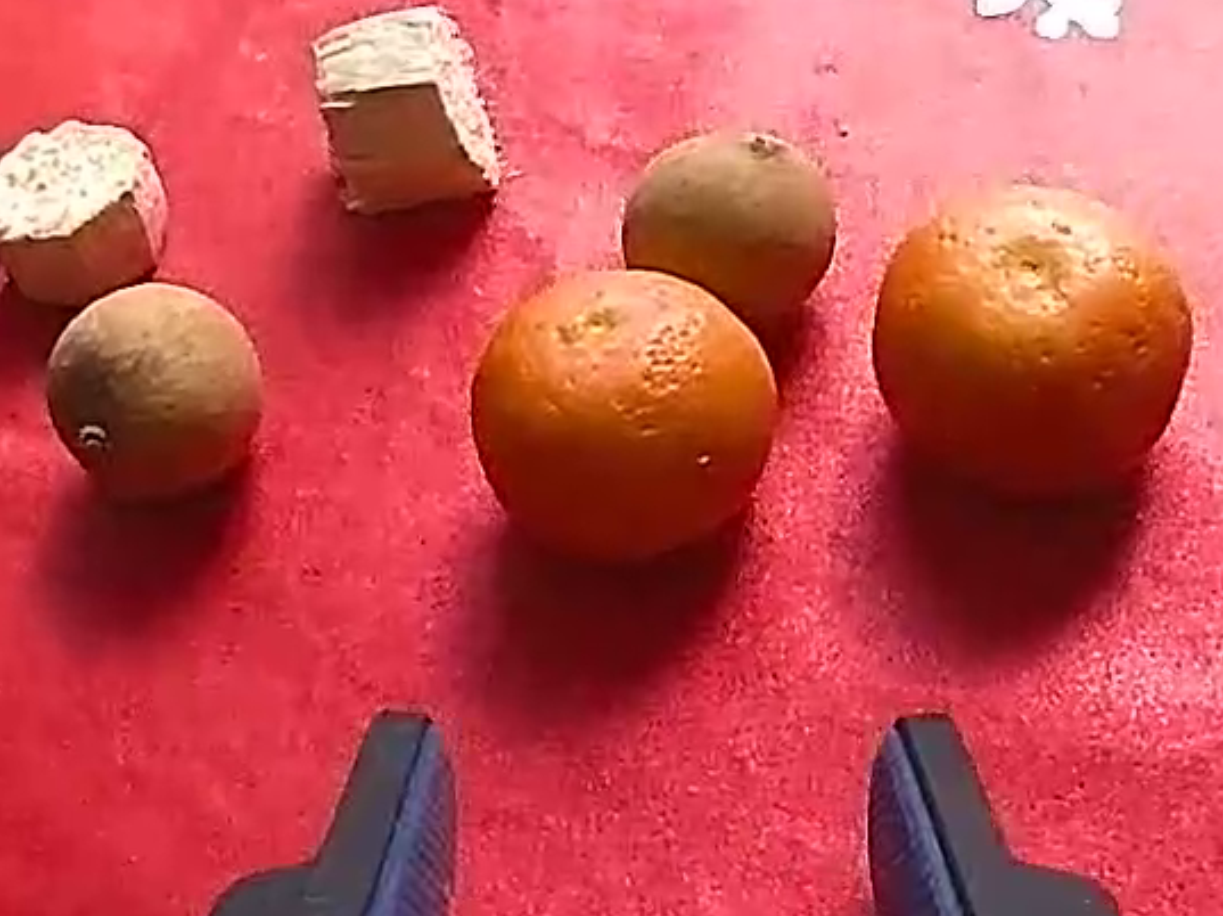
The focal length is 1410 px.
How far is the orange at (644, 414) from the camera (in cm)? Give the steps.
True size ≈ 3.2 cm
Edge pixels: (472, 414), (775, 414)
Size in the image = 775 − 472 = 303 px
Depth = focal length × true size ÷ size in the image = 1410 × 3.2 ÷ 303 = 14.9 cm
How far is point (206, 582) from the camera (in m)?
0.166
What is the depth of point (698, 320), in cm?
14.6
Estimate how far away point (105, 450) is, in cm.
16.1
